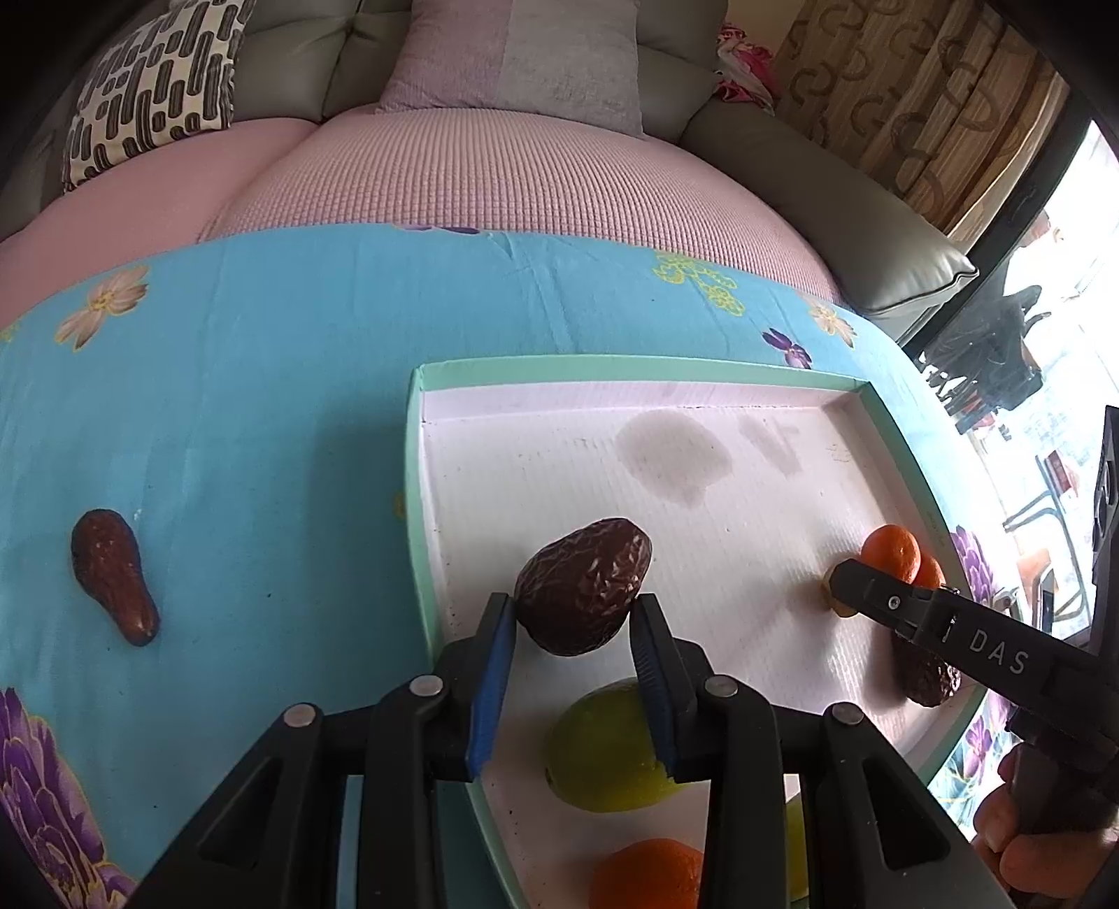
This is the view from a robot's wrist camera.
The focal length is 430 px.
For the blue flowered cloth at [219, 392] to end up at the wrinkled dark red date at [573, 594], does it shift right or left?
Right

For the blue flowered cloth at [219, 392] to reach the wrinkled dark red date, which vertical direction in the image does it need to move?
Down

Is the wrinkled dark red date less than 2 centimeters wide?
No

